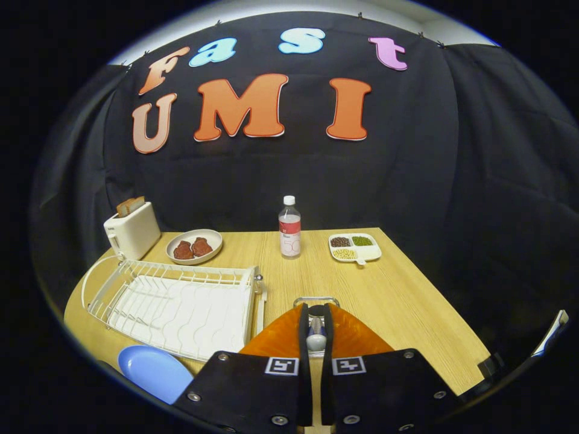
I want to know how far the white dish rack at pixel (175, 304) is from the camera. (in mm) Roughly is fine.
341 mm.
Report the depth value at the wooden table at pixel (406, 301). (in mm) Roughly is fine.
344 mm.
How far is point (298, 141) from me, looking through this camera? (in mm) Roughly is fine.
656 mm.
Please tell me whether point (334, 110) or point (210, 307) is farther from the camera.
Point (334, 110).
